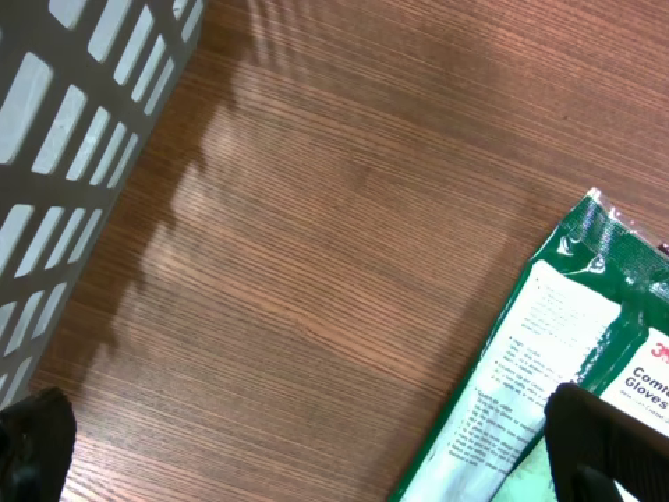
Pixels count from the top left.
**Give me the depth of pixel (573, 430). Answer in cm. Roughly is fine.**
8 cm

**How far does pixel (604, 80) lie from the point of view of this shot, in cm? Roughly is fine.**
26 cm

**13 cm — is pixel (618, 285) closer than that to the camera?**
no

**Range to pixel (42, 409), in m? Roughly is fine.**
0.08 m

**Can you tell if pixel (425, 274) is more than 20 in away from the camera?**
no

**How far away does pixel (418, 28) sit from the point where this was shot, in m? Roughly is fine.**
0.25 m

